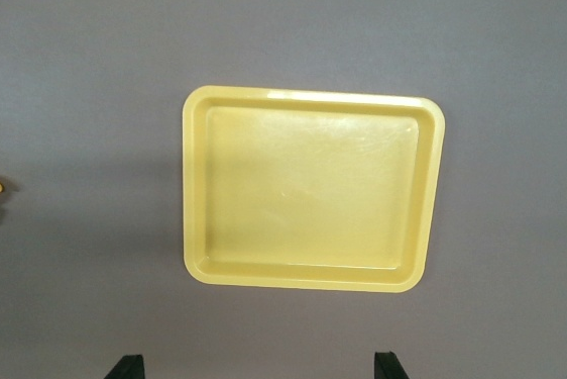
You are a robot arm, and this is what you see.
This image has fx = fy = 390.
Does the end effector have to travel left to line up with the yellow tray at [309, 191]? (yes/no) -> no
Compute the distance along the gripper's forward axis from the finger tips to the yellow tray at [309, 191]. (Unit: inches) Digits only. -> 15.2
For the tool to point directly at the yellow tray at [309, 191], does it move up or down in the camera picture? -> up
